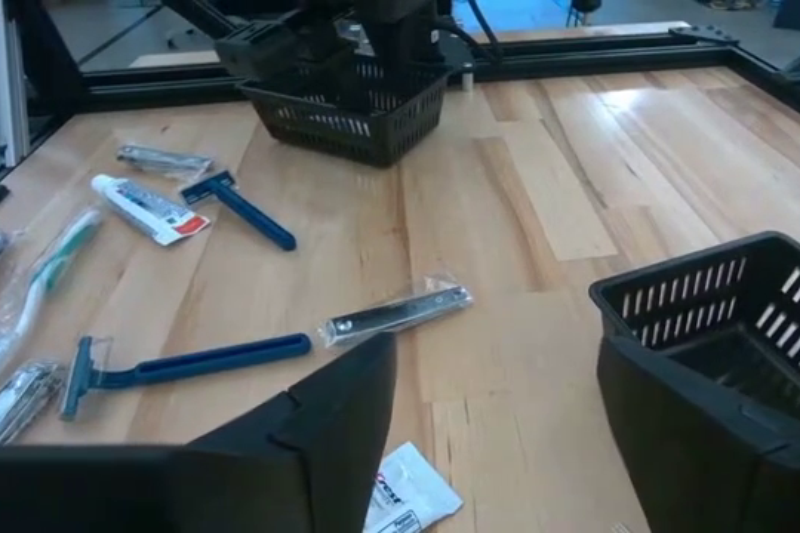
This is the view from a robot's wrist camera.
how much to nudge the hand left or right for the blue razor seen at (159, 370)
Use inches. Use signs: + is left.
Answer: 6.4
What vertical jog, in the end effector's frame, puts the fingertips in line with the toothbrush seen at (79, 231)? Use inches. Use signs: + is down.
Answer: 1.4
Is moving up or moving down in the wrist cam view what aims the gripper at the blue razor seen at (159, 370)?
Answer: down
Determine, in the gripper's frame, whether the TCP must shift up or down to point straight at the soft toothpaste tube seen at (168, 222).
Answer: down
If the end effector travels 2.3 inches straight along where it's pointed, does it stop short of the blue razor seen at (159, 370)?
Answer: Yes
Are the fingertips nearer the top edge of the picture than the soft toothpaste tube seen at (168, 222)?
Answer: No
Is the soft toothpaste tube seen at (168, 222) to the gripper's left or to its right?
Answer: left
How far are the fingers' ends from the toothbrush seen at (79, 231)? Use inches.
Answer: 14.0
